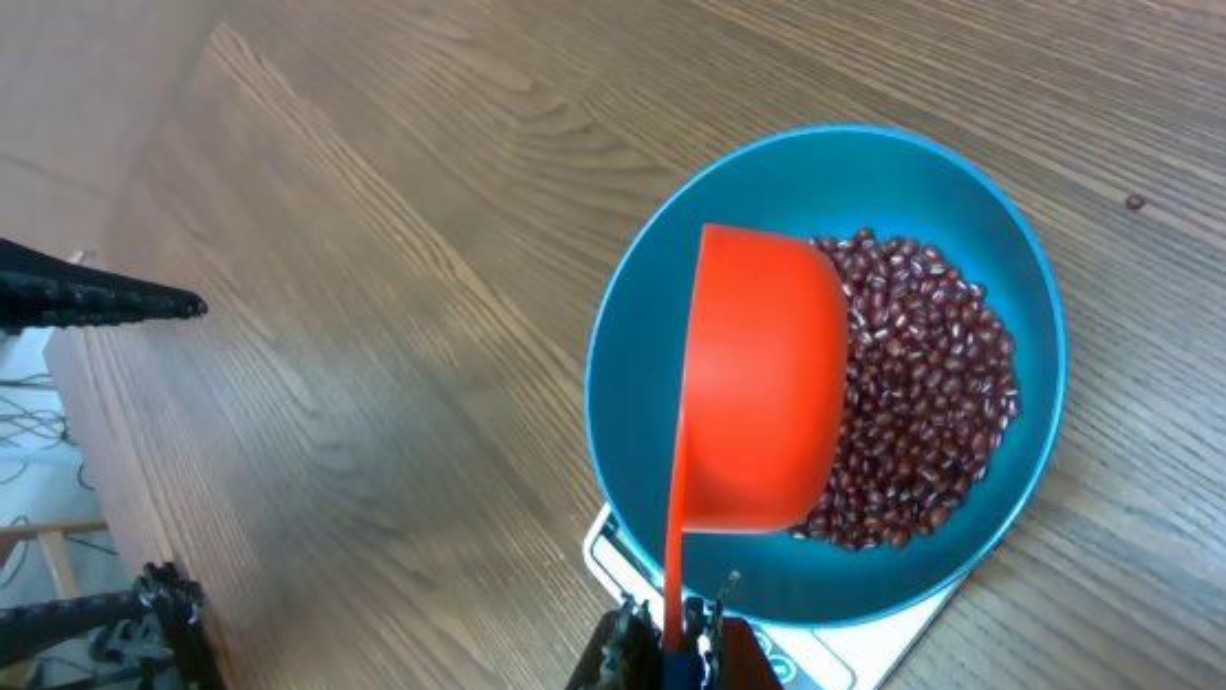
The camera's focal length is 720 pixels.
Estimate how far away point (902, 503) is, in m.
0.261
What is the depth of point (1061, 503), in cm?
28.0
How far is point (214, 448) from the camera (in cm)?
58.7
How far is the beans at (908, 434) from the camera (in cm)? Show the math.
True span ~ 11.3 cm
Endpoints: (902, 544), (921, 243)
Span in the image = sqrt((921 - 902)**2 + (544 - 243)**2) = 302 px
Distance = focal length * true span / span in the image = 720 * 11.3 / 302 = 26.9 cm
